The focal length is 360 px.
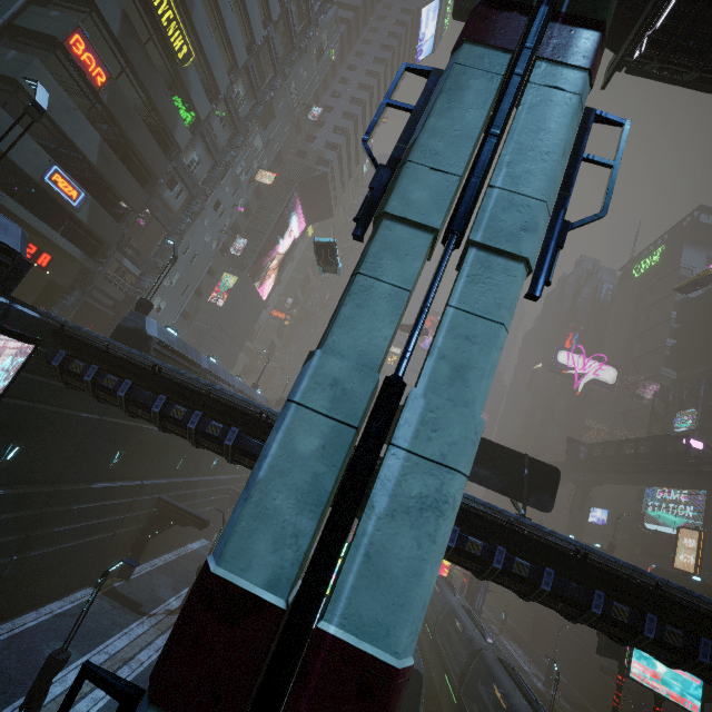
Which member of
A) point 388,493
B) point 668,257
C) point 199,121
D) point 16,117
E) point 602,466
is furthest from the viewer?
point 668,257

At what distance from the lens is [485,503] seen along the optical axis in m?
9.62

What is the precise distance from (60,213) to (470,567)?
26910mm

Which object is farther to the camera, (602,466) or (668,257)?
(668,257)

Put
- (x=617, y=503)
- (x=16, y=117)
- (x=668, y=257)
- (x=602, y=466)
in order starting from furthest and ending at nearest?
(x=668, y=257) → (x=617, y=503) → (x=602, y=466) → (x=16, y=117)

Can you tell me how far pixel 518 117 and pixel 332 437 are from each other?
5.12 metres

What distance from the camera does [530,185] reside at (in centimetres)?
468

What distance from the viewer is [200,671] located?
125 inches

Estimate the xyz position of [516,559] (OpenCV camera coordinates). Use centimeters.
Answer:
(447, 565, 990)

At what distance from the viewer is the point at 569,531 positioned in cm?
5231

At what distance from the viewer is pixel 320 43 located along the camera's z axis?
4369 cm

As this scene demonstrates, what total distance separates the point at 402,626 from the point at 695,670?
11699 millimetres

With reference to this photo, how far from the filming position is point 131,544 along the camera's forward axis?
22.2 m

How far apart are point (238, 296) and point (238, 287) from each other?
127 cm

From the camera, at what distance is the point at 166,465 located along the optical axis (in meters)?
22.6

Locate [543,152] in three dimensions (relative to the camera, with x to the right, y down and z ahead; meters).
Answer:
(2.55, -2.76, 4.84)

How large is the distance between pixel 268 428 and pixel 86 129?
837 inches

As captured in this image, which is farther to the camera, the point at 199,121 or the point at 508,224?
the point at 199,121

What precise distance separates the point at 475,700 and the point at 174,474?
2286cm

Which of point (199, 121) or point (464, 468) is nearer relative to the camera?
point (464, 468)

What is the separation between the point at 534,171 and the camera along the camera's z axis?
475cm

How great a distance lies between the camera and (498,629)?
148 ft

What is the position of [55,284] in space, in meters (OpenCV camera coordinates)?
(-20.70, -4.94, 24.48)
